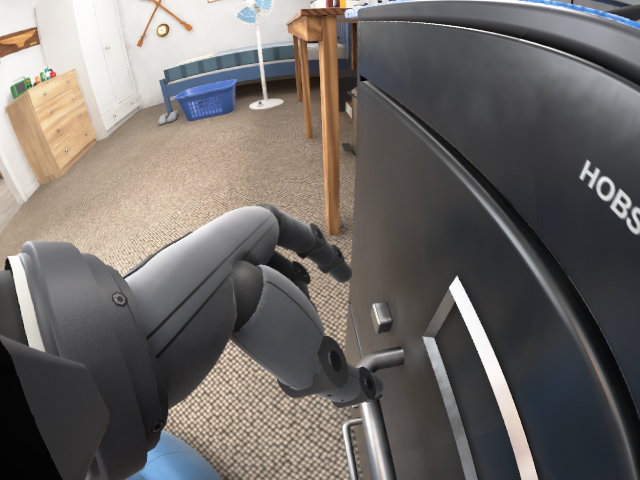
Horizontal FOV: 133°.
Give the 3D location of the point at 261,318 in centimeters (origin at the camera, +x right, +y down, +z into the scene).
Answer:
(-1.8, 2.4, 8.3)

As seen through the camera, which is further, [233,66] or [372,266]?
[233,66]

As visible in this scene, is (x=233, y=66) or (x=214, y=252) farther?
(x=233, y=66)

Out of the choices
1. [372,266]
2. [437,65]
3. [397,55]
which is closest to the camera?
[437,65]

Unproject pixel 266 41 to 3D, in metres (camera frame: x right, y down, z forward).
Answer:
(-0.689, -2.558, 2.879)

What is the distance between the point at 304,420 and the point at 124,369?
0.676m

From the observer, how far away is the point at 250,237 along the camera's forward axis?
10.1 centimetres

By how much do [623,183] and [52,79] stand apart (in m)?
3.338

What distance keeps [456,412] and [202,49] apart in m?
4.051

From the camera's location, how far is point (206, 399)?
60.5 centimetres

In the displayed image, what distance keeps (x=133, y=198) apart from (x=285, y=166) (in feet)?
2.984

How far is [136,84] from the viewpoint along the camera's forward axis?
9.434 feet

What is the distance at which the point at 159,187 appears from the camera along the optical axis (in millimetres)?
1385

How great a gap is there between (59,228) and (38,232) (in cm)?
28.8

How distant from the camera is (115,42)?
218.4 cm

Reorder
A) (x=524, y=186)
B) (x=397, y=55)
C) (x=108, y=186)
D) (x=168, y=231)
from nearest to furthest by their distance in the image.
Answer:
(x=524, y=186) → (x=397, y=55) → (x=168, y=231) → (x=108, y=186)

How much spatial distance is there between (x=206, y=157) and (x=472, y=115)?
1774 mm

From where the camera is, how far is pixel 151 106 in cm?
313.5

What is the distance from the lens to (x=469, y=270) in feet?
0.300

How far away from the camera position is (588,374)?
0.118 ft

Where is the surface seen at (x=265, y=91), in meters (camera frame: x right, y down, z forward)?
(-0.500, -1.362, 2.251)

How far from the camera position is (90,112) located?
2.133 meters

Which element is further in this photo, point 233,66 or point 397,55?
point 233,66
